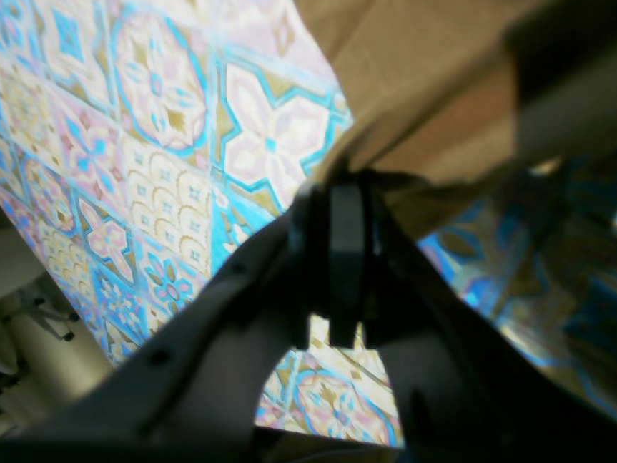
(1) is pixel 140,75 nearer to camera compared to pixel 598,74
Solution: No
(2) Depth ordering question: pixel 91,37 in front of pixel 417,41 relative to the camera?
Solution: No
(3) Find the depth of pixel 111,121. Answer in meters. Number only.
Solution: 0.293
